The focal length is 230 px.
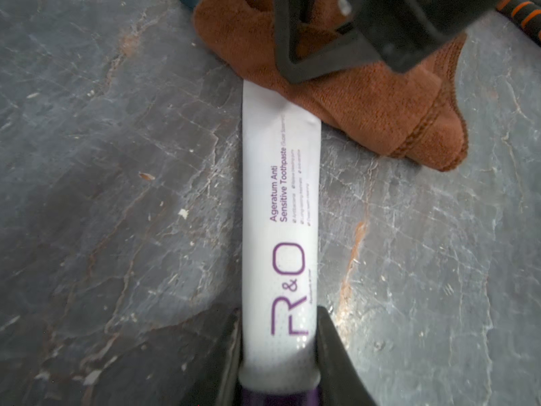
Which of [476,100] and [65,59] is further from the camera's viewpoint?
[476,100]

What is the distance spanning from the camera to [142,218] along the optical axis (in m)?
0.10

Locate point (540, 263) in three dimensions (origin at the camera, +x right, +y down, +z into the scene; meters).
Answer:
(0.175, 0.037, 0.142)

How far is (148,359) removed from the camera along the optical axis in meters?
0.09

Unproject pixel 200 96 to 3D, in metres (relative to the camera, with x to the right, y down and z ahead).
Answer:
(-0.039, -0.057, 0.129)

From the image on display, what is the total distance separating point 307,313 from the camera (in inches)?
3.10

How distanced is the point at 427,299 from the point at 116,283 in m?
0.15

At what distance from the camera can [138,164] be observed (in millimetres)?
111

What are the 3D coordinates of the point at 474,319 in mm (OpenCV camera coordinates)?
(111, 59, 121)

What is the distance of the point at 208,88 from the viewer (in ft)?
0.43

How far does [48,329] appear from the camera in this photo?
0.284ft

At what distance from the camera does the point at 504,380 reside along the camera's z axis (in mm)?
113

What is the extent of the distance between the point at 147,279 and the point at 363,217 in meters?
0.11

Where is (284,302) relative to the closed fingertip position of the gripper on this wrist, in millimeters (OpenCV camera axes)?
(2, -16, -17)

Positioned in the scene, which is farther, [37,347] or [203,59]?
[203,59]

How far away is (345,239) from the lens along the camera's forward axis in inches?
4.73

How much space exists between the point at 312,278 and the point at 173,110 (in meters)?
0.11

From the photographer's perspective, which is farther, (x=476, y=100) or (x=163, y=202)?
(x=476, y=100)

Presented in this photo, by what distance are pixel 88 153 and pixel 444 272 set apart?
193 millimetres

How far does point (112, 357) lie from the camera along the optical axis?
0.286ft

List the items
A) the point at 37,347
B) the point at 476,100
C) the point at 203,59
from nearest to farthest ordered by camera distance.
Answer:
the point at 37,347 → the point at 203,59 → the point at 476,100

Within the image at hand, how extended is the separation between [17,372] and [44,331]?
12 mm

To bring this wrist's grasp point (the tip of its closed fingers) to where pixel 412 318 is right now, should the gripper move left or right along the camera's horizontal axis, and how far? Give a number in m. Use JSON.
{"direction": "right", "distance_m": 0.069}

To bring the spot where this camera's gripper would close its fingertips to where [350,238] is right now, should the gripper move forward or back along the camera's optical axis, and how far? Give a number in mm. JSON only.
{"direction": "forward", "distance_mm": 25}

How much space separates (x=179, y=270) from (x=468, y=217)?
0.565 ft

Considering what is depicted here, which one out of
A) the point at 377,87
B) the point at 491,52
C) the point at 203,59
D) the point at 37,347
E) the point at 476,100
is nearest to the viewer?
the point at 37,347

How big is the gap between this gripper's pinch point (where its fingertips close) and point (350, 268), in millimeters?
46
